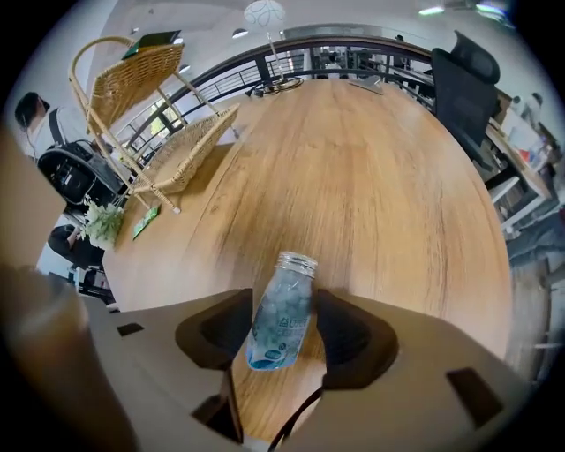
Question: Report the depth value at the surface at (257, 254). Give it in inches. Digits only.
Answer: 5.2

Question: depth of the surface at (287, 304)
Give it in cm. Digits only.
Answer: 8.3

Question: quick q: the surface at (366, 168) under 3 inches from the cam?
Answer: no

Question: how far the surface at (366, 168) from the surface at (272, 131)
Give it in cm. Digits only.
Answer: 18.9

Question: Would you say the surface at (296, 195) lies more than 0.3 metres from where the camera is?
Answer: no

